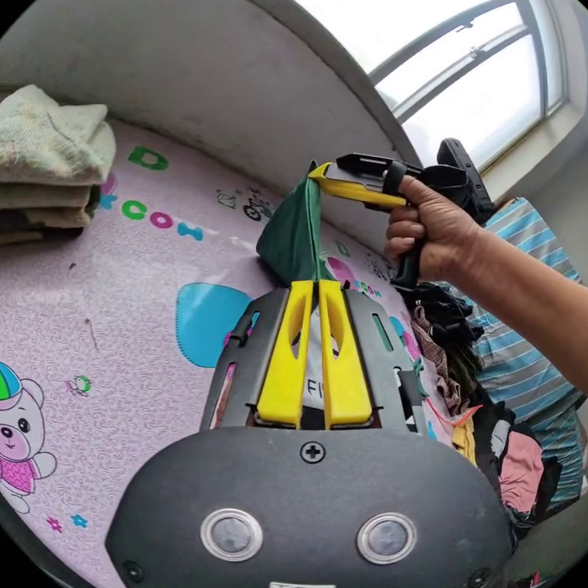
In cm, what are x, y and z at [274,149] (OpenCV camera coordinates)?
(-7.4, -50.5, 67.3)

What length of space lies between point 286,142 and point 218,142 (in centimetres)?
23.4

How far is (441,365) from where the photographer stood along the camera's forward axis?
33.29 inches

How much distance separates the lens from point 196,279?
37.1 centimetres

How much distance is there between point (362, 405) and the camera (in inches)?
2.52

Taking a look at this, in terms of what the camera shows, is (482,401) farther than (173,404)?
Yes

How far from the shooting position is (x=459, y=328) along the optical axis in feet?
2.72

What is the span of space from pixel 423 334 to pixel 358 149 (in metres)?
0.89

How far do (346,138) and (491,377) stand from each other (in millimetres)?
1520

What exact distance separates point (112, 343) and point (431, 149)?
153.9cm

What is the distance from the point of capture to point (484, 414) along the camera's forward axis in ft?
2.68

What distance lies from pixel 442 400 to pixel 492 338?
63.2 centimetres

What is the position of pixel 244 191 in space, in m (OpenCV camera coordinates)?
(-0.164, -0.332, 0.664)

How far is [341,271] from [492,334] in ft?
3.65

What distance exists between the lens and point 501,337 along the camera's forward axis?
958mm

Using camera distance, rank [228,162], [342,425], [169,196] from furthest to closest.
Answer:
[228,162] → [169,196] → [342,425]

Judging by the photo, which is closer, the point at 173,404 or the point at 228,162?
the point at 173,404

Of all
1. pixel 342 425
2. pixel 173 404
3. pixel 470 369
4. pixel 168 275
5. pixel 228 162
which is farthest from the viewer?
pixel 470 369

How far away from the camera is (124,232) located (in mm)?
309

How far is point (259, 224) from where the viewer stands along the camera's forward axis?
2.000 feet

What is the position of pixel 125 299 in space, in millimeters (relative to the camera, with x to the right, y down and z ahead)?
(-241, 9, 265)

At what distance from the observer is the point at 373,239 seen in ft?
4.01

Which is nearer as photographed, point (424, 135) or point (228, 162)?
point (228, 162)
